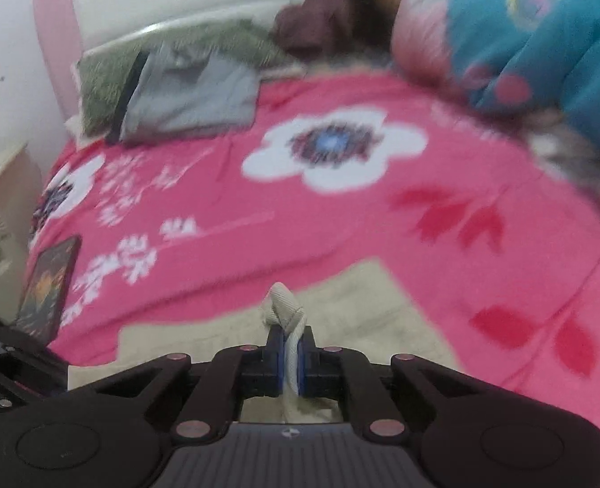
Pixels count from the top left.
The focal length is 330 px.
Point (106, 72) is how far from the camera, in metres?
0.565 m
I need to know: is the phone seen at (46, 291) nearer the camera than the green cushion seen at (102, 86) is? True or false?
True
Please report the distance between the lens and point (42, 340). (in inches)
9.1 in
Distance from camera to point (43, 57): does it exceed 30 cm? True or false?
True
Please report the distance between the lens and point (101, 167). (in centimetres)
49.6 cm
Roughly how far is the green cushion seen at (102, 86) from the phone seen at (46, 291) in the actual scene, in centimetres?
50.5 cm
